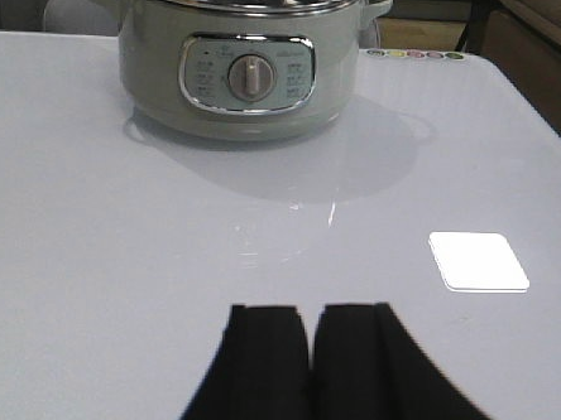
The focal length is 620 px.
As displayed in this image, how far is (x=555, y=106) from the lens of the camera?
1377 mm

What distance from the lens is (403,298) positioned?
44.3cm

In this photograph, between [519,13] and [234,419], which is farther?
[519,13]

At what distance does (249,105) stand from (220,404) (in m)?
0.479

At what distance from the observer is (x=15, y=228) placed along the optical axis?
486mm

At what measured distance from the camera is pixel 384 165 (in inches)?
23.71

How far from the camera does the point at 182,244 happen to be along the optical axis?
47.8cm

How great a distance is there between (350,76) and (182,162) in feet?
0.627

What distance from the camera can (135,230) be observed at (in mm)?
492

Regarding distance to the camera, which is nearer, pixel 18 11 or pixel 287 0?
pixel 287 0

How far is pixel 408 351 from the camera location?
100 mm

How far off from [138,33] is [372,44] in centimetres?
43.3

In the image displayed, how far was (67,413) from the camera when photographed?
35.7 centimetres

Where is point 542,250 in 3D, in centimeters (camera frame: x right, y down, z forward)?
(21.5, 3.3, 50.7)

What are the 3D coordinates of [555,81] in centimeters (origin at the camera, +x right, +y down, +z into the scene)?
(62.0, -29.1, 137.8)

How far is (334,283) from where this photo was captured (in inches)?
17.67

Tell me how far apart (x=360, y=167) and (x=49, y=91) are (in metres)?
0.349

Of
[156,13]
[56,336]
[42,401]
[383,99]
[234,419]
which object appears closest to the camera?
[234,419]

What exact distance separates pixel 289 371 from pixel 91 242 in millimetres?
405

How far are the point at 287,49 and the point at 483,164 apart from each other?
234 mm

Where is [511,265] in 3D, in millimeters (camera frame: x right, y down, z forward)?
(182, 44, 487)

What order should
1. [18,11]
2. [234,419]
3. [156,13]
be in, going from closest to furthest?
[234,419], [156,13], [18,11]
